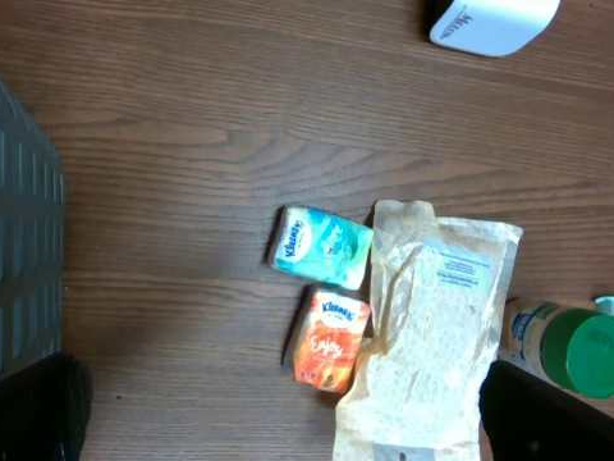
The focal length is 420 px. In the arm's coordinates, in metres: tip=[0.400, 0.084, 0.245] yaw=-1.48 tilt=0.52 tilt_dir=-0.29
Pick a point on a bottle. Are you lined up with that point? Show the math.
Bottle: pixel (571, 345)
Where the gripper would land: (217, 278)
Offset right in the picture: about 0.259 m
Offset up in the picture: about -0.044 m
Picture right, in the arm's axes = (cos(yaw), sin(yaw)) = (cos(-1.48), sin(-1.48)) = (0.091, -0.996)
Picture up, in the arm's axes = (-sin(yaw), cos(yaw)) = (0.996, 0.091)
Move = offset right * picture right + offset up * picture up = 0.259 * (0.091, -0.996) + (-0.044) * (0.996, 0.091) = (-0.020, -0.262) m
Goal = tip + move = (0.400, 0.084) + (-0.020, -0.262) = (0.380, -0.178) m
Distance to move = sqrt((-0.020)^2 + (-0.262)^2) = 0.263 m
Lined up (within 0.02 m)? 0.263 >= 0.02, so no
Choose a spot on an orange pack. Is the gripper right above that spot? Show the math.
Orange pack: pixel (326, 338)
Where the gripper would land: (217, 278)
Offset right in the picture: about 0.085 m
Offset up in the picture: about -0.046 m
Picture right, in the arm's axes = (cos(yaw), sin(yaw)) = (cos(-1.48), sin(-1.48)) = (0.091, -0.996)
Picture up, in the arm's axes = (-sin(yaw), cos(yaw)) = (0.996, 0.091)
Move = offset right * picture right + offset up * picture up = 0.085 * (0.091, -0.996) + (-0.046) * (0.996, 0.091) = (-0.038, -0.089) m
Goal = tip + move = (0.400, 0.084) + (-0.038, -0.089) = (0.362, -0.005) m
Distance to move = sqrt((-0.038)^2 + (-0.089)^2) = 0.097 m
Lined up (within 0.02 m)? 0.097 >= 0.02, so no
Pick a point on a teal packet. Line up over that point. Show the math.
Teal packet: pixel (321, 245)
Where the gripper would land: (217, 278)
Offset right in the picture: about 0.078 m
Offset up in the picture: about 0.029 m
Picture right, in the arm's axes = (cos(yaw), sin(yaw)) = (cos(-1.48), sin(-1.48)) = (0.091, -0.996)
Picture up, in the arm's axes = (-sin(yaw), cos(yaw)) = (0.996, 0.091)
Move = offset right * picture right + offset up * picture up = 0.078 * (0.091, -0.996) + 0.029 * (0.996, 0.091) = (0.036, -0.075) m
Goal = tip + move = (0.400, 0.084) + (0.036, -0.075) = (0.436, 0.009) m
Distance to move = sqrt(0.036^2 + (-0.075)^2) = 0.083 m
Lined up to begin with (within 0.02 m)? 0.083 >= 0.02, so no
